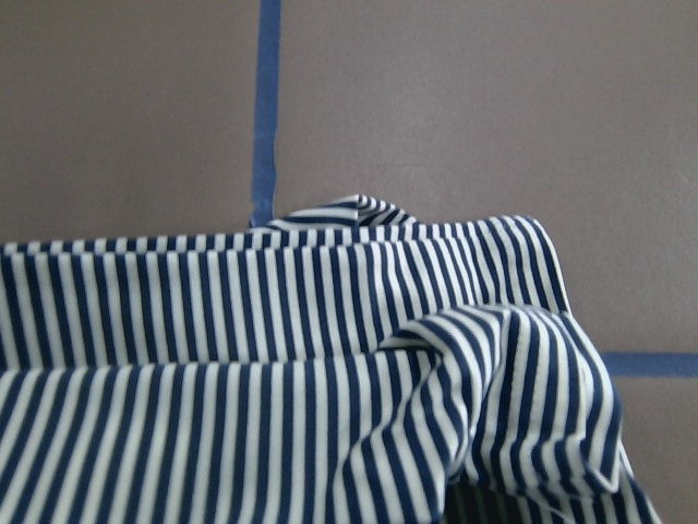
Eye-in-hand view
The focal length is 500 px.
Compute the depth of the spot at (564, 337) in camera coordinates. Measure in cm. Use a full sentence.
From where the picture was taken, the spot at (564, 337) is about 17.2 centimeters away.

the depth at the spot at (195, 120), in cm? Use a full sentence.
Along the camera's viewing axis, the spot at (195, 120) is 21.1 centimeters out.

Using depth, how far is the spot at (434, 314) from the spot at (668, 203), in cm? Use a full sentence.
The actual distance between the spot at (434, 314) and the spot at (668, 203) is close to 14.9 centimeters.

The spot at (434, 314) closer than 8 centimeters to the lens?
no

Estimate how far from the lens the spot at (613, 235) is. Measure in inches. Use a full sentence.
Along the camera's viewing axis, the spot at (613, 235) is 9.0 inches out.

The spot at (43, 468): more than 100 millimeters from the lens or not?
yes

